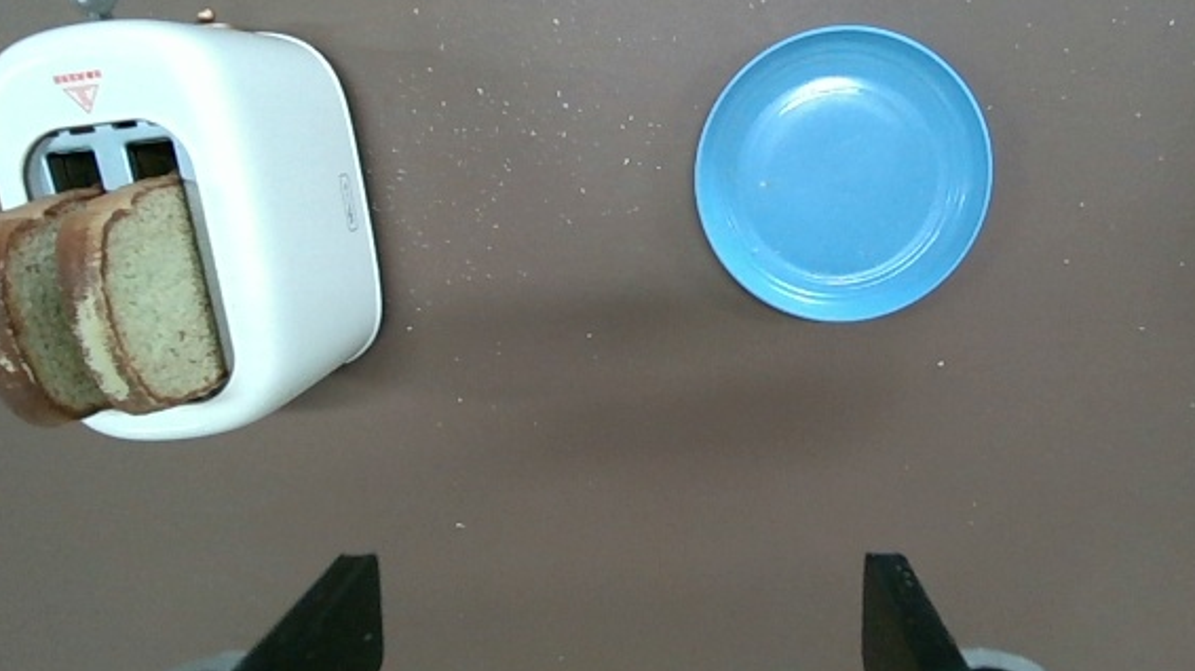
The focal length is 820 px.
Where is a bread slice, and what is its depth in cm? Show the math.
Position in the image: (131, 275)
Edges: (113, 193), (162, 407)
Span in pixels = sqrt((162 - 113)**2 + (407 - 193)**2) = 220 px
Actual span ~ 10.2 cm
Depth = focal length * actual span / span in pixels = 820 * 10.2 / 220 = 38.0 cm
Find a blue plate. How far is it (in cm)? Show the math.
Position in the image: (845, 152)
Edges: (695, 173), (991, 173)
Span in pixels = 991 - 695 = 296 px
Actual span ~ 19.7 cm
Depth = focal length * actual span / span in pixels = 820 * 19.7 / 296 = 54.6 cm
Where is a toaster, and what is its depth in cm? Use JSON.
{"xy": [112, 104], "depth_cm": 40.6}
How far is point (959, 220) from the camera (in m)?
0.555
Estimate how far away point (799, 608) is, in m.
0.632
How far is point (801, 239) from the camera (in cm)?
56.9
